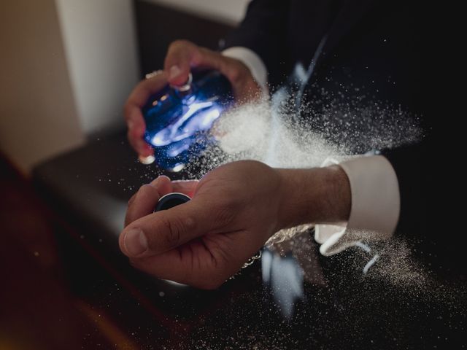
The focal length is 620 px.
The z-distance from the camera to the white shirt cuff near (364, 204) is 0.49 metres.
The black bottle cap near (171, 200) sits 0.44 metres from the camera.
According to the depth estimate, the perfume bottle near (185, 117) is 0.52 metres from the camera.
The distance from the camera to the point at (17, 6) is 0.74 metres.
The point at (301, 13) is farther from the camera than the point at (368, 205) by 0.15 metres.
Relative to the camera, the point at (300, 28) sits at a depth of 0.64 metres.
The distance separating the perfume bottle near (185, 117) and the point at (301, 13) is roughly 0.20 metres.
